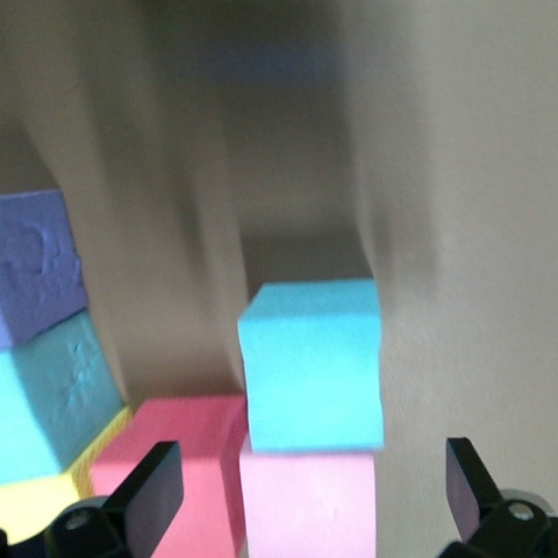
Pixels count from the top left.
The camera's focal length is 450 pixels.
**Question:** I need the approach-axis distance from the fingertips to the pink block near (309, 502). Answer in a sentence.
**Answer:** Depth-wise, along the approach, the pink block near (309, 502) lies in front of the fingers by 3.0 centimetres.

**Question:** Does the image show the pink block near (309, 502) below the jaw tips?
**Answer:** Yes.

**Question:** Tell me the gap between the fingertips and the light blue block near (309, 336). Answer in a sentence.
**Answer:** The gap from the gripper tips to the light blue block near (309, 336) is around 4.1 centimetres.

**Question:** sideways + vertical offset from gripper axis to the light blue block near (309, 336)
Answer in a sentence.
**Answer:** To center the light blue block near (309, 336) on the tool axis, the gripper moves 0.3 centimetres to the left and 3.5 centimetres up.

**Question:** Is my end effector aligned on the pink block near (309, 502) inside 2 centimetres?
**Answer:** no

